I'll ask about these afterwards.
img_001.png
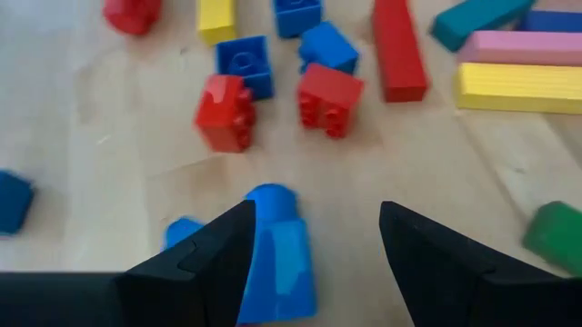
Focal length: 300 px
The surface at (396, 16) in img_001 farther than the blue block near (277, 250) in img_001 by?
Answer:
Roughly 7.1 cm.
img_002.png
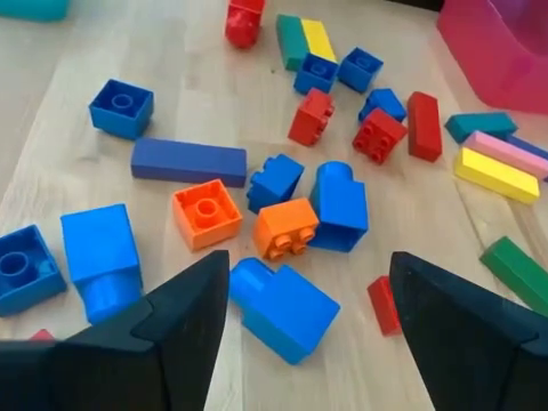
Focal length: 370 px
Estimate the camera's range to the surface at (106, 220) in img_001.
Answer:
Roughly 16.3 cm.
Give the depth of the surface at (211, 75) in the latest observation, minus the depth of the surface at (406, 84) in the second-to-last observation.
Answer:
15.1 cm.
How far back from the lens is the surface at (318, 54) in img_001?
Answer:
Roughly 16.2 cm.
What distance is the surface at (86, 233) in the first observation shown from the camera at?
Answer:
Roughly 16.1 cm.
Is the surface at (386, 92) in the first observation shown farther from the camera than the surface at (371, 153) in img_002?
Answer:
No.
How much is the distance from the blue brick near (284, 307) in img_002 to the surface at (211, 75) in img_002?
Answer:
Roughly 21.9 cm.
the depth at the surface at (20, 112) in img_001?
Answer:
Roughly 19.9 cm.
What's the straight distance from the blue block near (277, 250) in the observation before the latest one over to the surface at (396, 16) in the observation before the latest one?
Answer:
Roughly 16.7 cm.
